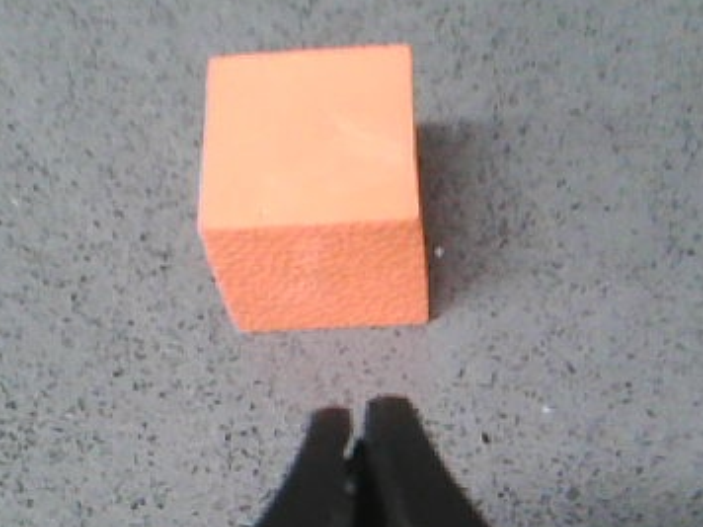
From the wrist camera, does the orange block show up left or right of the gripper?
Answer: For the orange block, it's left.
Forward gap along the gripper's pointing direction between gripper tips and the orange block? A rough figure will do.
Answer: 0.14 m ahead.
